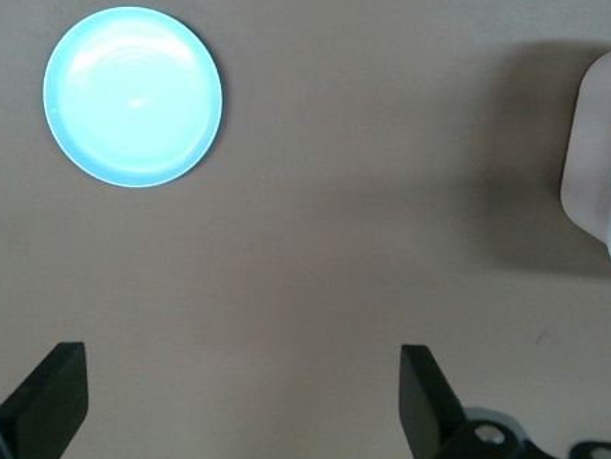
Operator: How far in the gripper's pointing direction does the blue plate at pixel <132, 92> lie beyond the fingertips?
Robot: Roughly 41.0 centimeters
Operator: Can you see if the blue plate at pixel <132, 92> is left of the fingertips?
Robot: Yes
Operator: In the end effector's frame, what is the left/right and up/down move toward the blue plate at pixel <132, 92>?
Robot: 14.3 centimeters left, 11.2 centimeters up
